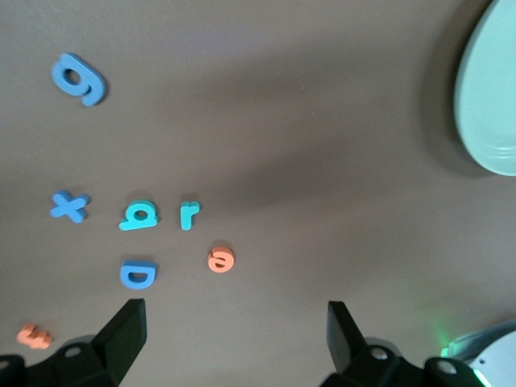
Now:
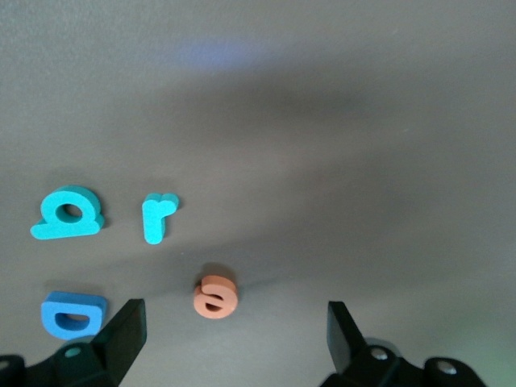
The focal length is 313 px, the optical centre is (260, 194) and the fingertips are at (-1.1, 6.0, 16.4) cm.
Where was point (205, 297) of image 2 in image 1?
[215, 259]
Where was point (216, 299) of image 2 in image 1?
[221, 260]
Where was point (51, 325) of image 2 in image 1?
[125, 280]
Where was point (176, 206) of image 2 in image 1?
[199, 208]
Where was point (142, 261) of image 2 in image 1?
[178, 240]
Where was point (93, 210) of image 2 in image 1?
[153, 213]
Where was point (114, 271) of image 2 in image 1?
[162, 246]
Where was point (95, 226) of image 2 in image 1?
[154, 221]
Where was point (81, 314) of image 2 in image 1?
[143, 272]
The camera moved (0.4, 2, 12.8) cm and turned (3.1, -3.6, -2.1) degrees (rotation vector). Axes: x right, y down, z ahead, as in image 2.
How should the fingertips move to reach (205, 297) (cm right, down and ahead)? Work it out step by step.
Same point in image 1: (215, 259)
Lens distortion: small
With the camera's turn undone = (215, 259) rotated by (-3.1, 3.6, 2.1) degrees = (232, 275)
Shift in x = 232 - 205 = 27 px
Pixels from centre = 232 - 260 = -28 px
Depth = (focal length * move right - pixels from centre * move ahead) / shift = (313 * 0.4 - (-28) * 12.8) / 27 = (125.2 - (-358.4)) / 27 = 483.6 / 27 = 17.9 cm
Right of the camera = (x - centre x) * depth / focal length = (205 - 260) * 17.9 / 313 = -3.1 cm
Down from the camera = (y - centre y) * depth / focal length = (297 - 194) * 17.9 / 313 = 5.9 cm
From the fingertips = (right, down, depth) - fingertips = (-3.1, 5.9, 17.9) - (-1.1, 6.0, 16.4) = (-2.0, -0.1, 1.5) cm
Between the fingers? no
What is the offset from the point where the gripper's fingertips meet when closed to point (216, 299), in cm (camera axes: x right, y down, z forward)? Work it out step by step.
Same point in image 1: (221, 260)
Lens distortion: small
With the camera's turn undone = (221, 260) rotated by (-3.1, 3.6, 2.1) degrees = (238, 276)
Shift in y = 276 - 299 = -23 px
Pixels from centre = 276 - 194 = 82 px
Depth = (focal length * move down - pixels from centre * move ahead) / shift = (313 * 2 - 82 * 12.8) / (-23) = (626 - 1049.6) / (-23) = -423.6 / (-23) = 18.4 cm
Right of the camera = (x - centre x) * depth / focal length = (216 - 260) * 18.4 / 313 = -2.6 cm
Down from the camera = (y - centre y) * depth / focal length = (299 - 194) * 18.4 / 313 = 6.2 cm
From the fingertips = (right, down, depth) - fingertips = (-2.6, 6.2, 18.4) - (-1.1, 6.0, 16.4) = (-1.5, 0.2, 2.0) cm
Between the fingers? no
